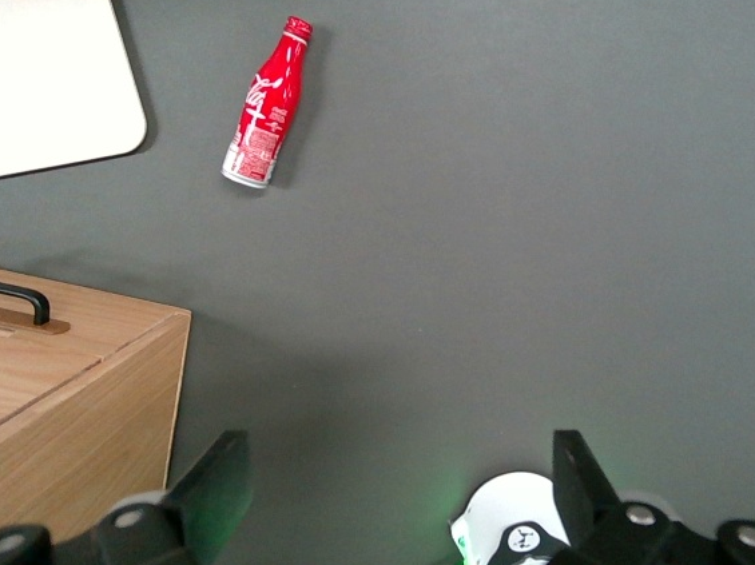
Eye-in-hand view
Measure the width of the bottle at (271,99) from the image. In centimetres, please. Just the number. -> 5.3
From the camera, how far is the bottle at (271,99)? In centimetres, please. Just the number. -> 55.5
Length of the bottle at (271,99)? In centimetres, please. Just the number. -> 19.1
